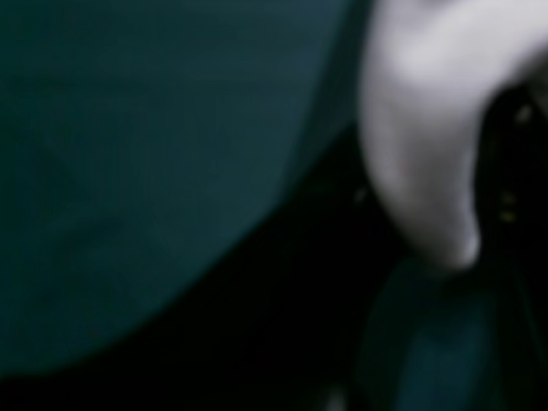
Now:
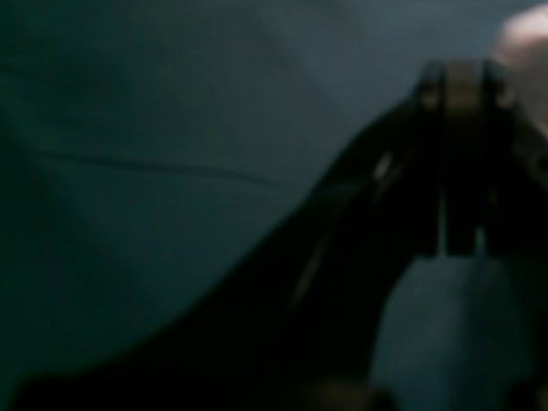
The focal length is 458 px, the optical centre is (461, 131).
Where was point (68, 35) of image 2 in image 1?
out of view
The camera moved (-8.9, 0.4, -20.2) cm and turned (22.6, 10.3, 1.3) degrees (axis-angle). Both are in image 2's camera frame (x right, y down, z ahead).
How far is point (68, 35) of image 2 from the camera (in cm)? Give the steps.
Match in image 1: out of view, so can't triangulate
Depth by eye ≈ 24.4 cm
